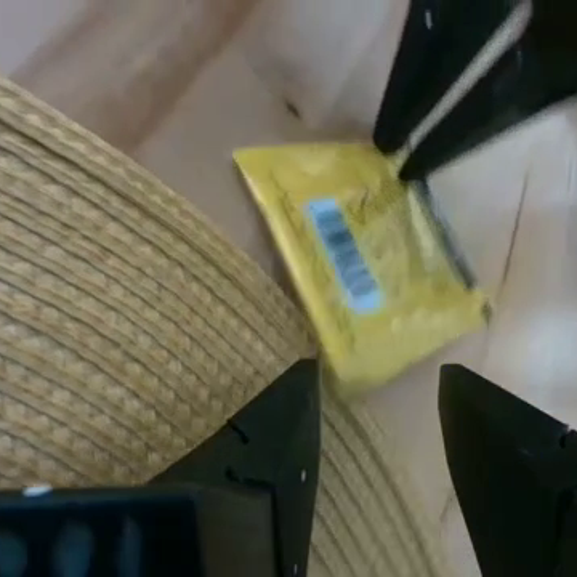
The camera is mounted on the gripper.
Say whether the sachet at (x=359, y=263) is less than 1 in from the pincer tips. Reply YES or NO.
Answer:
NO
